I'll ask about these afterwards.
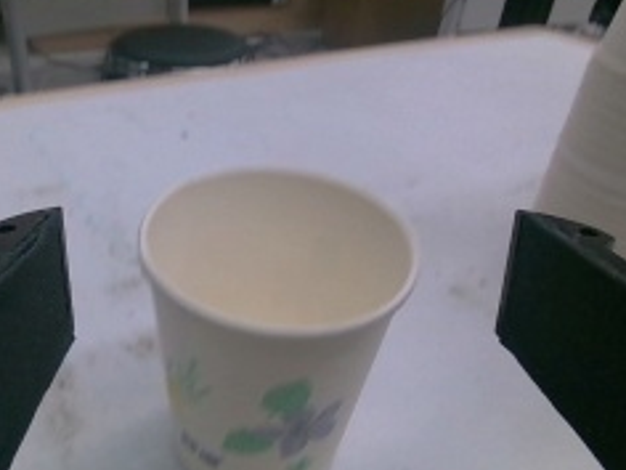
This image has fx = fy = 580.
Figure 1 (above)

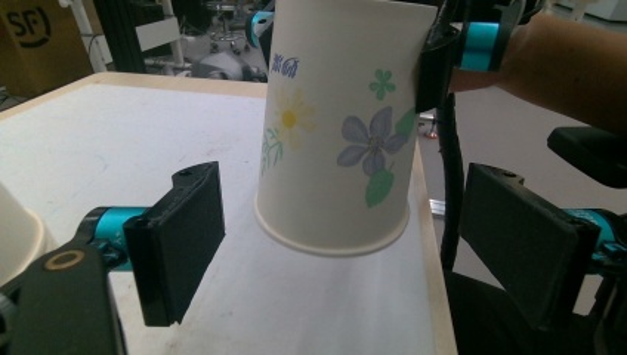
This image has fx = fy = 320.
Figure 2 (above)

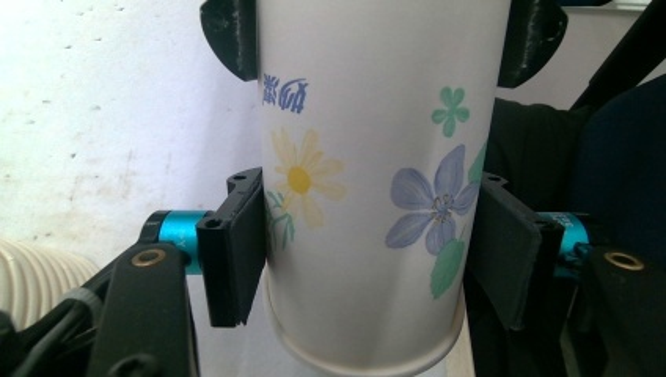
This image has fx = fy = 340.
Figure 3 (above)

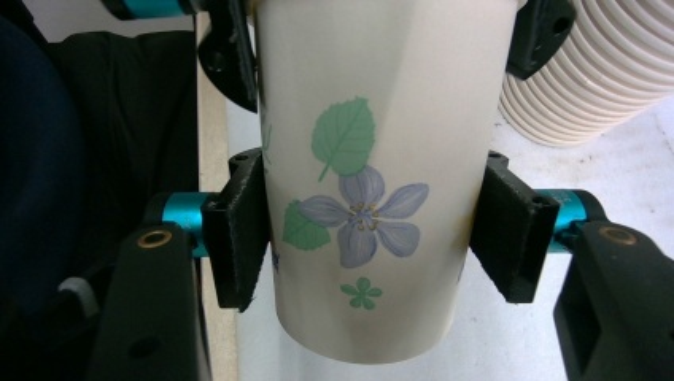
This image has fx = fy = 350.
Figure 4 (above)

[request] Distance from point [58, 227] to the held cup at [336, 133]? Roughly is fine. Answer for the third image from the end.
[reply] about 26 centimeters
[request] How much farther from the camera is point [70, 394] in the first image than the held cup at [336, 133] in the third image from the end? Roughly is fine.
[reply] 10 centimeters
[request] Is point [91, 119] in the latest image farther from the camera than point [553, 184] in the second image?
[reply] no
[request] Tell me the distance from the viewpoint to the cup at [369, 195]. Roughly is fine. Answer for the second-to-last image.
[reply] about 7 centimeters
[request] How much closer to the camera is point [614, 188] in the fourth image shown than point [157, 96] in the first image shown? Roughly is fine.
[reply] 24 centimeters
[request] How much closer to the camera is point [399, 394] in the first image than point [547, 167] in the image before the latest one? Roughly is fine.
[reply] 8 centimeters
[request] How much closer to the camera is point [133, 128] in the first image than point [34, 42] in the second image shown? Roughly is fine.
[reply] 153 centimeters
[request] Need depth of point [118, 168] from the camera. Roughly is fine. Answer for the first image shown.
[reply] about 33 centimeters
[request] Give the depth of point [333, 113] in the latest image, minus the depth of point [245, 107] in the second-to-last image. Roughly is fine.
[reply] -15 centimeters
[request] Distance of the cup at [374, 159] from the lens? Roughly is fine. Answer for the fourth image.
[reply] about 6 centimeters
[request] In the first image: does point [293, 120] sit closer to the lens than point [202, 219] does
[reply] no
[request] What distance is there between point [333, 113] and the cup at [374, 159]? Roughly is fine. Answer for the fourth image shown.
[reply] about 1 centimeter
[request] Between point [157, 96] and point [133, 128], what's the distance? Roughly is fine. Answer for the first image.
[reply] about 6 centimeters
